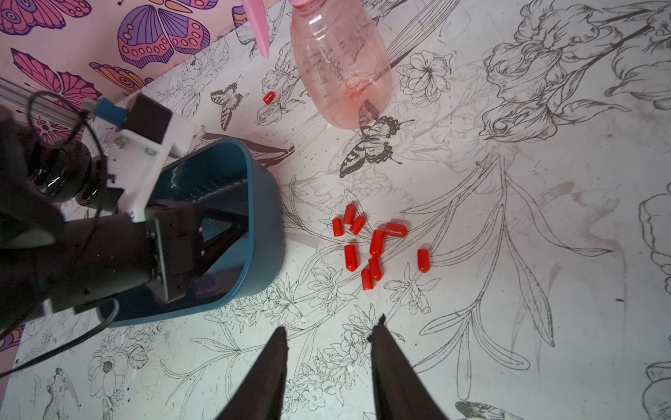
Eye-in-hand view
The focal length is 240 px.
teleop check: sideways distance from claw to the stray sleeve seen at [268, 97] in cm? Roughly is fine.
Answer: Left by 9 centimeters
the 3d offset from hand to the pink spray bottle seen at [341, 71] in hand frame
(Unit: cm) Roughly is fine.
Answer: Right by 1 centimeter, then up by 9 centimeters, then forward by 17 centimeters
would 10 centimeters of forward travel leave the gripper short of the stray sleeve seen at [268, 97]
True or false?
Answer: True
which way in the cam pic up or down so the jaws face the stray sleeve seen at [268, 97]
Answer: Up
